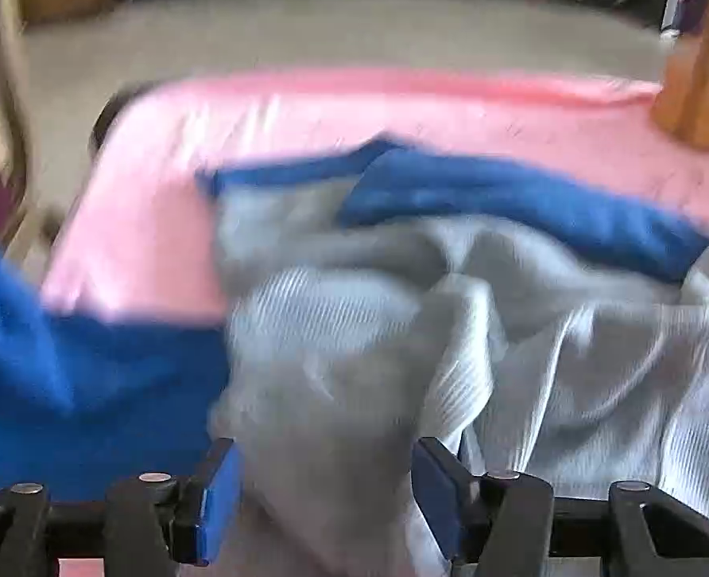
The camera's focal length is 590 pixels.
Prompt: Is the spot at pixel (206,64) located more distant from the camera compared to the spot at pixel (32,316)? Reply YES or NO.
Response: YES

Prompt: How far away does the spot at pixel (618,58) sit from the point where this was shot (feet)? No need to be exact. Leave out the unit.
Response: 6

Prompt: What is the depth value of the spot at pixel (153,9) (feet)? No need to be exact. Leave out the unit.
Response: 7

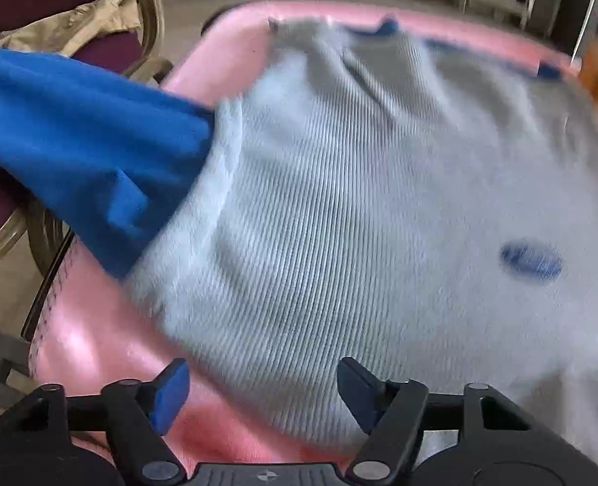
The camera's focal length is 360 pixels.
Prompt: Is the spot at pixel (195,452) located more distant from the camera compared to the spot at pixel (533,181)? Reply YES or NO.
Response: NO

Prompt: How far away does the spot at pixel (473,4) sit from the point where this was shot (feet)? No need to be exact. Leave out the unit.
Response: 6

Prompt: What is the depth value of the spot at pixel (417,129) (feet)? No need to be exact. Leave out the unit.
Response: 1

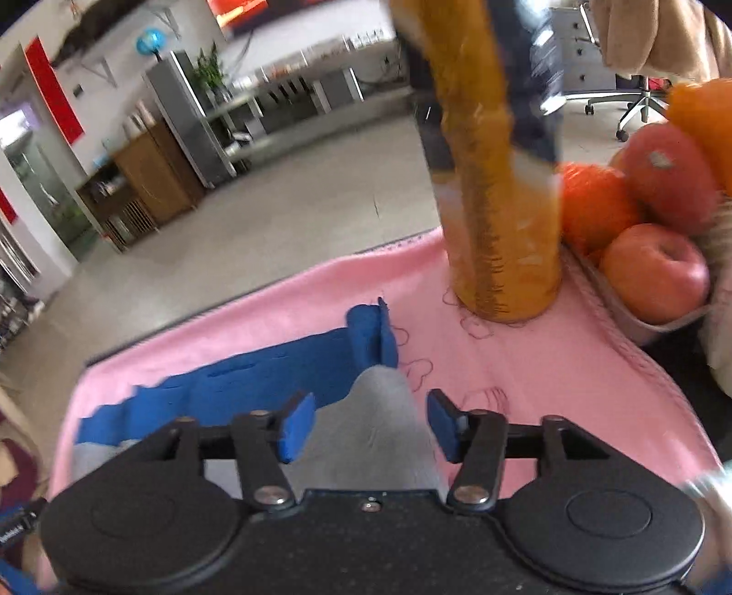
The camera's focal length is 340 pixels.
Prompt: Is the spot at pixel (300,559) located more distant from the camera compared to the spot at pixel (549,68)? Reply YES or NO.
Response: NO

Prompt: How far away does the spot at pixel (359,66) sit from the point where this was shot (feet)? No need to be exact. Leave out the unit.
Response: 5

Prompt: What is the depth value of the spot at pixel (364,118) (feet)? No need to be exact. Leave out the unit.
Response: 6

